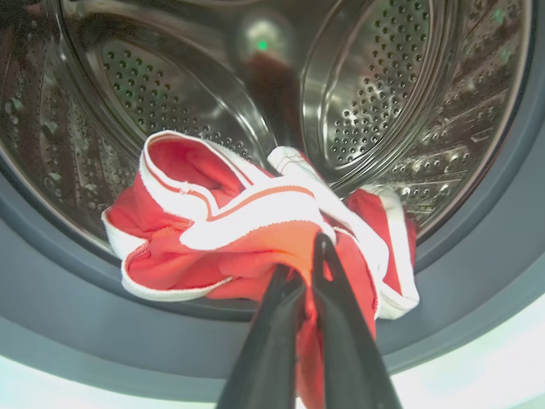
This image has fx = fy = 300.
I want to know how far pixel column 188, row 333 is from pixel column 516, row 166.
Options: 0.131 m | 0.229 m
0.229 m
Which has the lower depth value, pixel column 188, row 333 or pixel column 40, row 345?
Options: pixel column 40, row 345 | pixel column 188, row 333
pixel column 40, row 345
the depth at pixel column 423, row 311?
Options: 0.287 m | 0.177 m
0.177 m
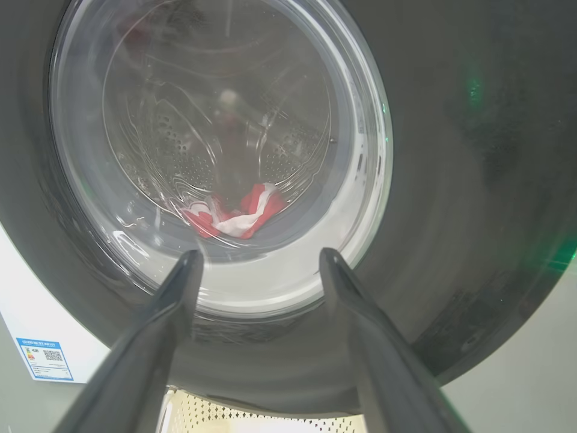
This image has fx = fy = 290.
I want to know how far pixel column 27, row 343 is from pixel column 104, row 157.
Options: 0.055 m | 0.102 m | 0.189 m | 0.350 m
0.350 m
Which has the lower depth value, pixel column 104, row 157 or pixel column 27, row 343?
Options: pixel column 104, row 157 | pixel column 27, row 343
pixel column 104, row 157
the depth at pixel column 546, row 331?
Options: 1.954 m | 0.909 m
0.909 m
